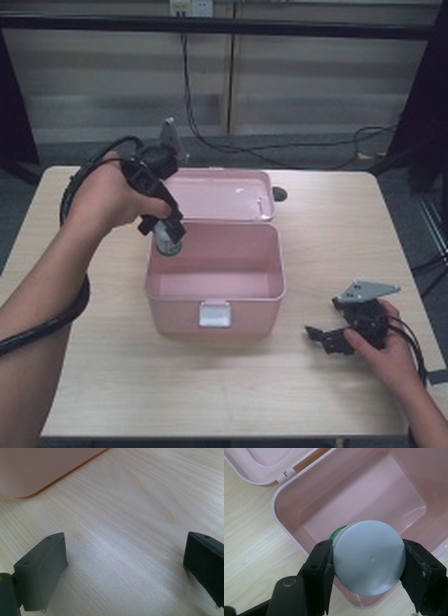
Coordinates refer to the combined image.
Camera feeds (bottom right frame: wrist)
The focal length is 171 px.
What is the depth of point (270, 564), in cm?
28.9
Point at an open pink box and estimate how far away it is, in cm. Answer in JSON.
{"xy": [380, 495], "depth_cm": 30.9}
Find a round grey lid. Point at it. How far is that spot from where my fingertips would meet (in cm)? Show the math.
Where the fingertips would meet: pixel (365, 553), depth: about 11.4 cm
Round grey lid: pixel (369, 562), depth: about 8.7 cm
Forward = object depth - fingertip depth = 8.7 - 11.4 = -2.7 cm
Right of the fingertips: about 0.0 cm
Down from the fingertips: about 0.3 cm
Straight-line distance = sqrt(forward^2 + right^2 + down^2) = sqrt((-2.7)^2 + 0.0^2 + 0.3^2) = 2.7 cm
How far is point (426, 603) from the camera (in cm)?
7.4
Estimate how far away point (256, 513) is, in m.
0.281
